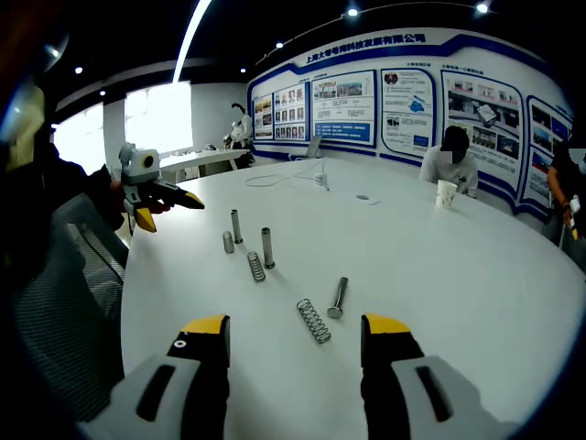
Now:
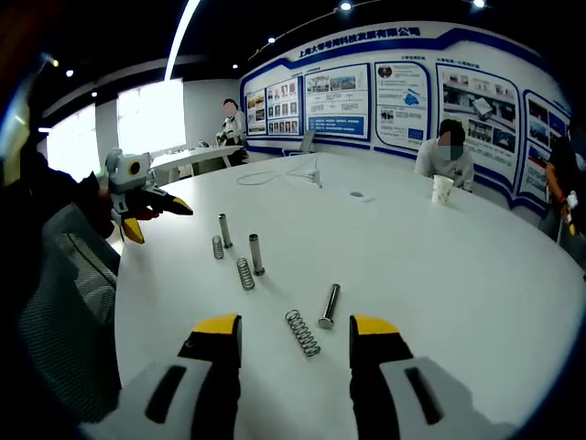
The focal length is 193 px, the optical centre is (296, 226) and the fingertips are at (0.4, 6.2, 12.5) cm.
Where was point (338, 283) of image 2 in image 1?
[346, 276]
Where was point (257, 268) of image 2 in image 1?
[268, 261]
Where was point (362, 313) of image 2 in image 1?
[373, 313]
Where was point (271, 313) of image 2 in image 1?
[281, 304]
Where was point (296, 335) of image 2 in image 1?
[307, 324]
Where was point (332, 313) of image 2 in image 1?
[341, 303]
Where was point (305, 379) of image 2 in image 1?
[316, 365]
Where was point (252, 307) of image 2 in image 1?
[262, 298]
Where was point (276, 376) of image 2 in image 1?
[286, 363]
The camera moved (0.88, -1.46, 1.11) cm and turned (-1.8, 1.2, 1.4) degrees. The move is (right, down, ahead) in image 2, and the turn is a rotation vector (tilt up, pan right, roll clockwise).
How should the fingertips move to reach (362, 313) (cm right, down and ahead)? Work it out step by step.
Same point in image 1: (373, 313)
Lens distortion: too large to triangulate
Depth by eye: about 19.3 cm
Right of the camera: about 7.4 cm
Down from the camera: about 9.9 cm
Offset = (right, down, depth) - fingertips = (7.4, 9.9, 19.3) - (0.4, 6.2, 12.5) = (7.0, 3.7, 6.8) cm
Would the fingertips close on that exact spot? no
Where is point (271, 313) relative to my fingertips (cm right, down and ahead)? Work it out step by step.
Same point in image 1: (281, 304)
Lens distortion: too large to triangulate
Depth by eye: about 19.9 cm
Right of the camera: about -2.8 cm
Down from the camera: about 9.8 cm
Offset = (right, down, depth) - fingertips = (-2.8, 9.8, 19.9) - (0.4, 6.2, 12.5) = (-3.2, 3.6, 7.4) cm
Would the fingertips close on that exact spot? no
